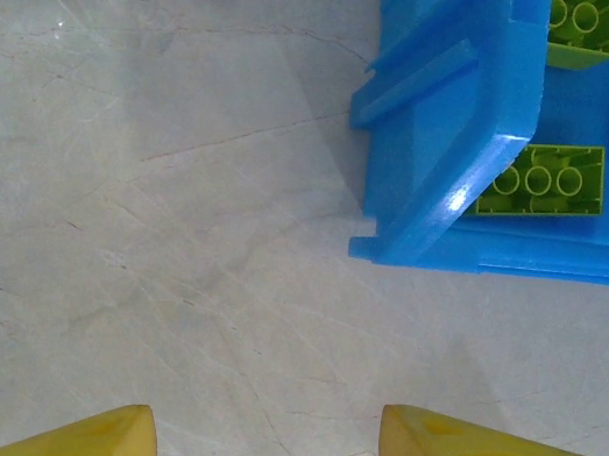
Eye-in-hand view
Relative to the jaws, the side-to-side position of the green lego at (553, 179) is 13.0 cm right.
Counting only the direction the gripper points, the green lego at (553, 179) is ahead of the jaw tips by 13.0 cm.
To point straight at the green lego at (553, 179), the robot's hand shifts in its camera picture up.
